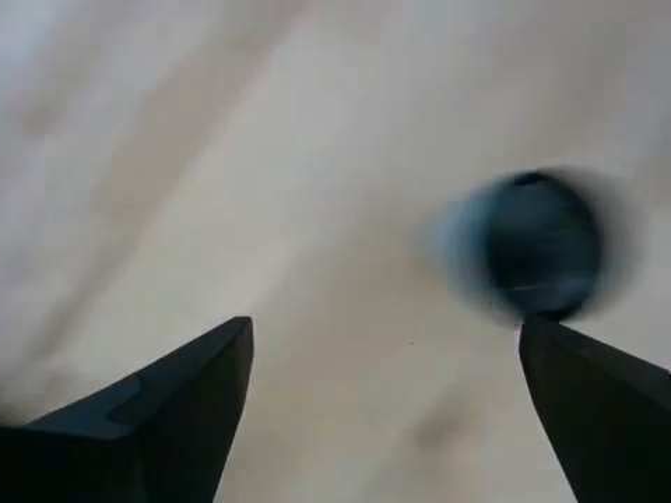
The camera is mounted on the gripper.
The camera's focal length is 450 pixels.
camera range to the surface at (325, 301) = 31.7 centimeters
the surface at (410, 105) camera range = 30.6 centimeters
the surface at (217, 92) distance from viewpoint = 31.1 centimeters
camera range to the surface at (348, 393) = 32.1 centimeters
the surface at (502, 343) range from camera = 31.4 centimeters
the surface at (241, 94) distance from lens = 31.0 centimeters
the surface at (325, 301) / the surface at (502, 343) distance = 12.7 centimeters
